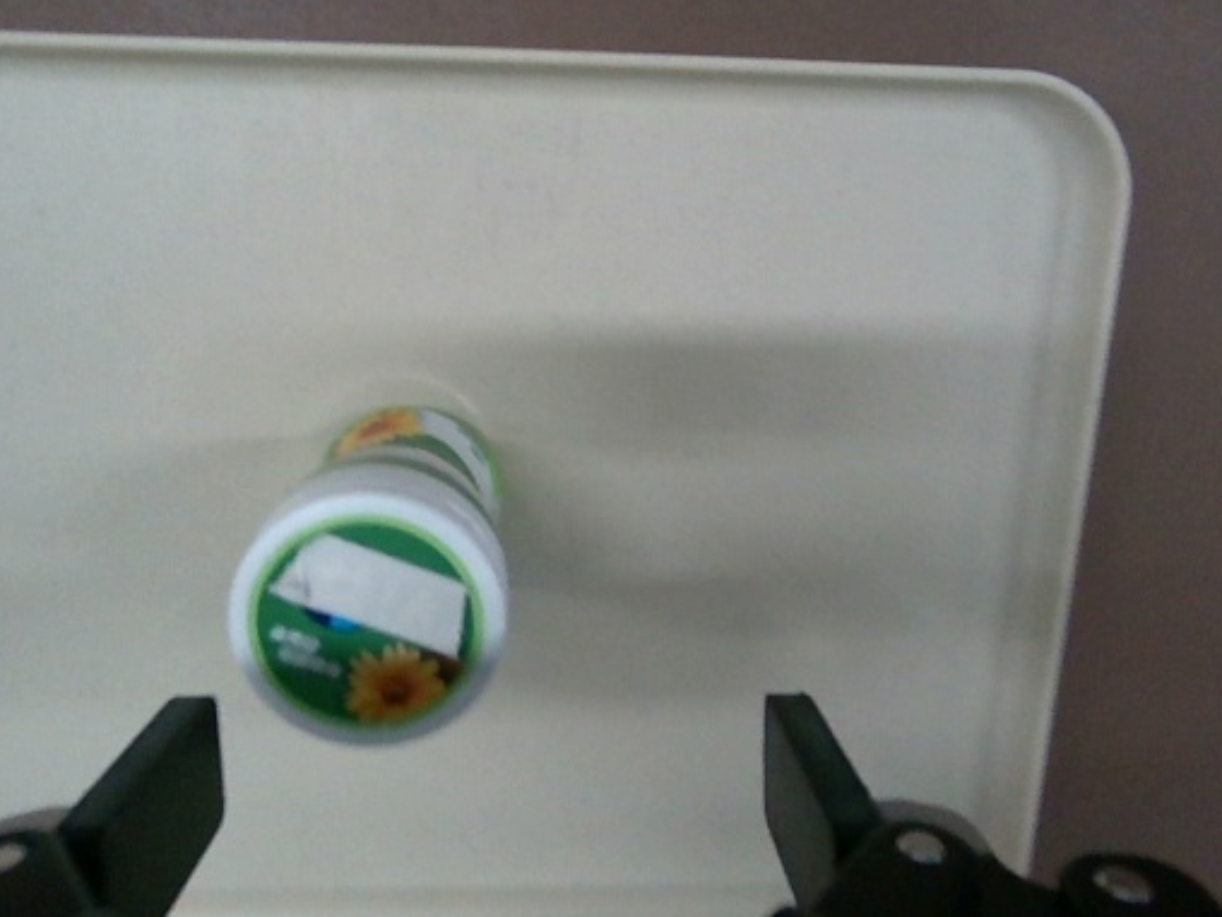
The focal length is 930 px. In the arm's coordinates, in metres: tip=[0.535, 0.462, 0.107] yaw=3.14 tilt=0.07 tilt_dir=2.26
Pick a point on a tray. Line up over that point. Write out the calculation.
Tray: pixel (766, 321)
Where the gripper would land: (499, 633)
Gap right in the image: about 0.076 m
Gap up in the image: about 0.048 m
Image right, in the arm's axes = (cos(yaw), sin(yaw)) = (cos(3.14), sin(3.14)) = (-1.000, 0.002)
Image up, in the arm's axes = (-sin(yaw), cos(yaw)) = (-0.002, -1.000)
Move = gap right * image right + gap up * image up = 0.076 * (-1.000, 0.002) + 0.048 * (-0.002, -1.000) = (-0.076, -0.048) m
New position = tip + move = (0.535, 0.462) + (-0.076, -0.048) = (0.459, 0.414) m
Length of the move = sqrt((-0.076)^2 + (-0.048)^2) = 0.090 m
Already lined up (within 0.02 m)? 0.090 >= 0.02, so no
